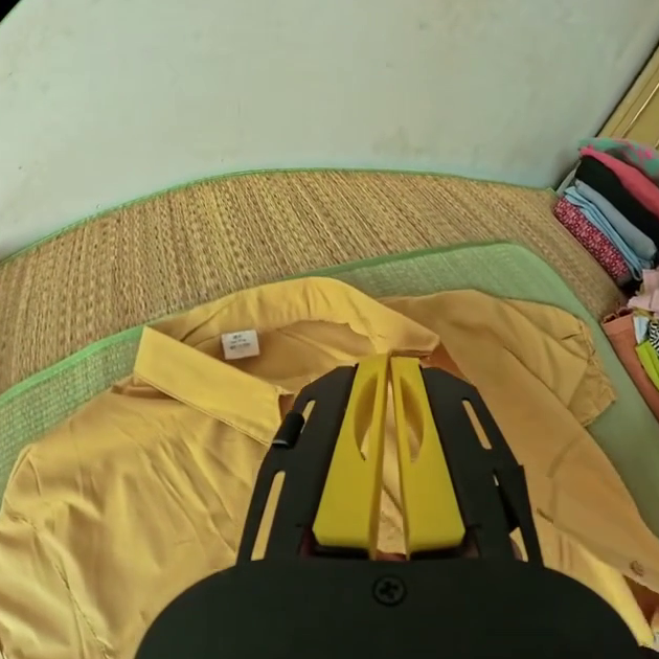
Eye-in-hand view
- Calculate the distance from the surface at (x=481, y=474) to the surface at (x=507, y=146). I need it in millimetres.
- 1019 mm
- Calculate the distance from the surface at (x=190, y=208) to the surface at (x=416, y=311). I need it in millimetres.
- 394 mm
- Calculate the distance from the surface at (x=280, y=118) to the surface at (x=494, y=221). I need it in millimetres.
- 517 mm
- please estimate depth for the surface at (x=338, y=472)
I need it in millimetres.
- 73 mm
